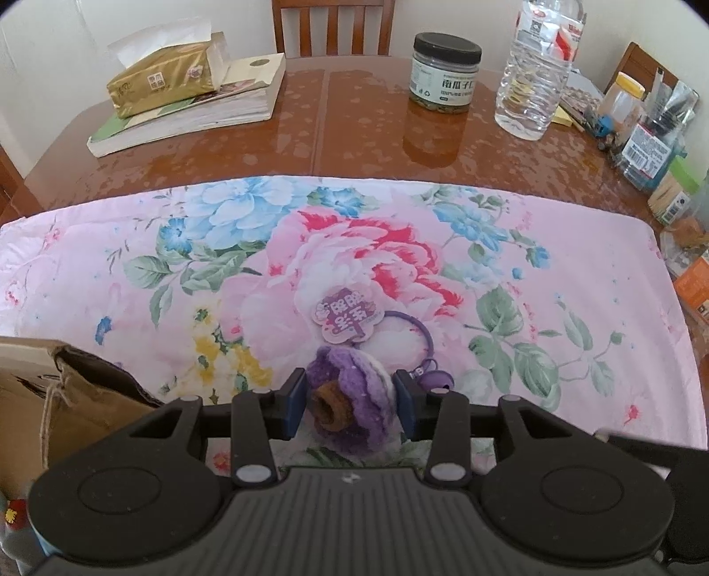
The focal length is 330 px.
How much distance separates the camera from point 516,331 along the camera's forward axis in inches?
7.14

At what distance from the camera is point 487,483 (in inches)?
2.14

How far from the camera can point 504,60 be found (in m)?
0.849

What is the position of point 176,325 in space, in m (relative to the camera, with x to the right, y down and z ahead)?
(-0.106, 0.017, 0.183)

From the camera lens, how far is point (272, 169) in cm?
25.3

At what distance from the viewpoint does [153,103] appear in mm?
276

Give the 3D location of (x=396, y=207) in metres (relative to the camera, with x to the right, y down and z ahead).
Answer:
(0.033, -0.065, 0.227)

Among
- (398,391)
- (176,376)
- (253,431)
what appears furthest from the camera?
(176,376)

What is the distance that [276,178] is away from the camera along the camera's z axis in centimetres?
23.7

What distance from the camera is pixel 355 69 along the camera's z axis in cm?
36.1

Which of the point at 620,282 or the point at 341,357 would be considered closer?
the point at 341,357

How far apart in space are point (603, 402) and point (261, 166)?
311mm

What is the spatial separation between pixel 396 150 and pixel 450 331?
170 millimetres

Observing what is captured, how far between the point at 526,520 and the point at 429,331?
0.467ft

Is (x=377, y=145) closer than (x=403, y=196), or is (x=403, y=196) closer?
(x=403, y=196)

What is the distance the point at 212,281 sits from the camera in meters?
0.198

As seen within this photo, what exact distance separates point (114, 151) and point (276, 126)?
0.667 ft

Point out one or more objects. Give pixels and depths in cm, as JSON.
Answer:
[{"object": "fuzzy knitted keychain", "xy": [354, 398], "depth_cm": 13.1}, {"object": "glossy wooden table", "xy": [363, 133], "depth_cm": 27.9}, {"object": "matt floral cloth", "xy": [132, 247], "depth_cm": 21.2}]
